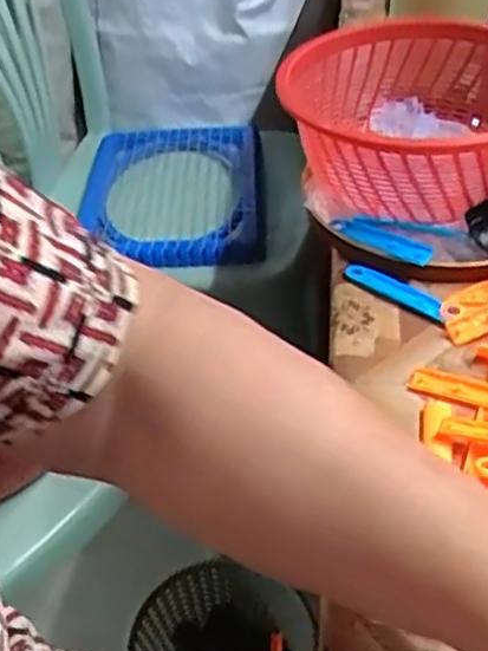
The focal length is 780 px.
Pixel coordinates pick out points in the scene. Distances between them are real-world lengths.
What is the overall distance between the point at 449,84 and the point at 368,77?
2.48 inches

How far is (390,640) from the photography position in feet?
1.011

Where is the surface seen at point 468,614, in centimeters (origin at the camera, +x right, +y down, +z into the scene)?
(6.7, 8.6, 22.9)

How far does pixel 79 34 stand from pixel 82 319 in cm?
103.3

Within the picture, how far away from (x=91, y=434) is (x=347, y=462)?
0.110 m

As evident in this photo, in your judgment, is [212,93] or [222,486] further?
[212,93]

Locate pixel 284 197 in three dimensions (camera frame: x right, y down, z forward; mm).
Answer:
(68, -215, 1324)

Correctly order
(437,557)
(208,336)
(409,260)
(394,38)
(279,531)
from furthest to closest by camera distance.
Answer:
1. (394,38)
2. (409,260)
3. (208,336)
4. (279,531)
5. (437,557)

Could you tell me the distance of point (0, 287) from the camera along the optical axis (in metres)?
0.256

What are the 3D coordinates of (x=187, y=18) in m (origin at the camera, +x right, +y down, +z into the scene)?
(-0.082, -0.447, 1.153)

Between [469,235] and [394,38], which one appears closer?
[469,235]

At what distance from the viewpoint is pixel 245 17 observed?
1.142 metres

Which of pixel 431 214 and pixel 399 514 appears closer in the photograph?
pixel 399 514

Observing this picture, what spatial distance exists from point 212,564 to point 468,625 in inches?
32.30

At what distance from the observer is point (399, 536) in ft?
0.808

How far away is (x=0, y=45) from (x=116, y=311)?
0.814m

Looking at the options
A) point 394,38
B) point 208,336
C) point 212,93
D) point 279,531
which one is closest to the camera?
point 279,531

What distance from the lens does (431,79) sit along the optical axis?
1.986 feet

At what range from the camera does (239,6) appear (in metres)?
1.137

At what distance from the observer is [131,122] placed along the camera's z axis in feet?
4.050

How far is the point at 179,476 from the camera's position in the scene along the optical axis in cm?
29.9

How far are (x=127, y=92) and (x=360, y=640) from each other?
1.076 m

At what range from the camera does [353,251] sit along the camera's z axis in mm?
494
